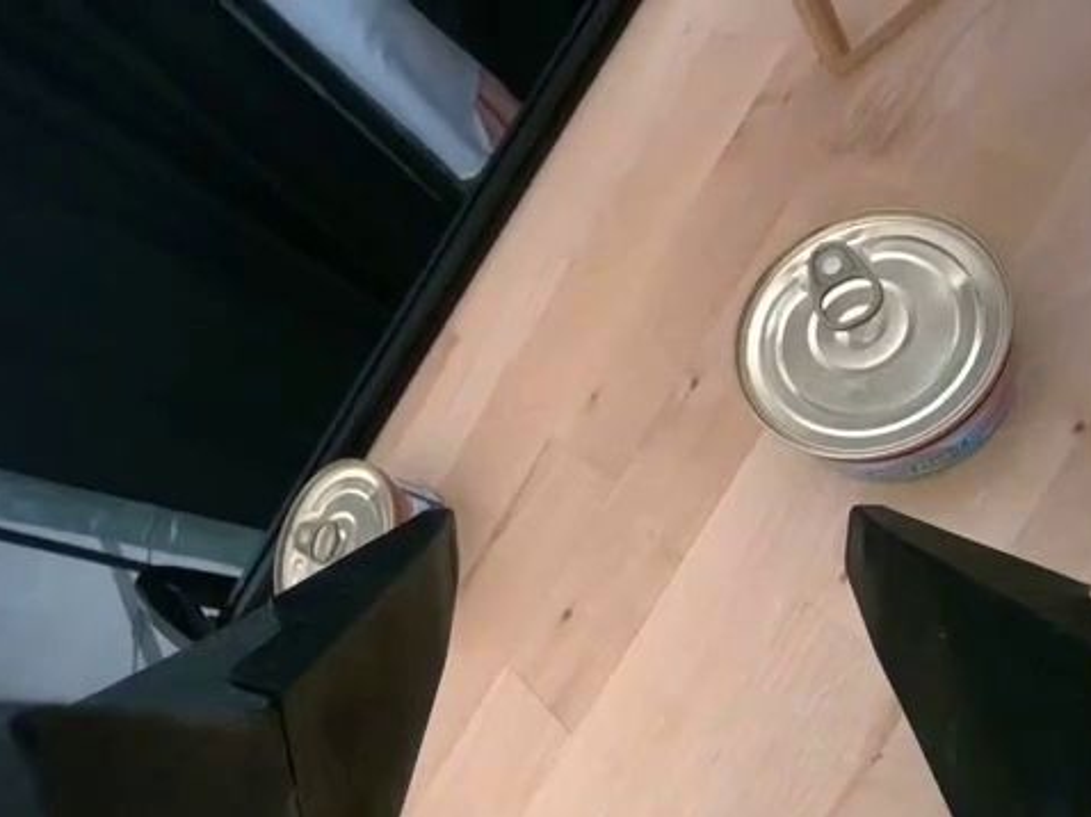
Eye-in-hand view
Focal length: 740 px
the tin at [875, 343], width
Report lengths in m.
0.08 m
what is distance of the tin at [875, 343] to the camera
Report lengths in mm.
236 mm
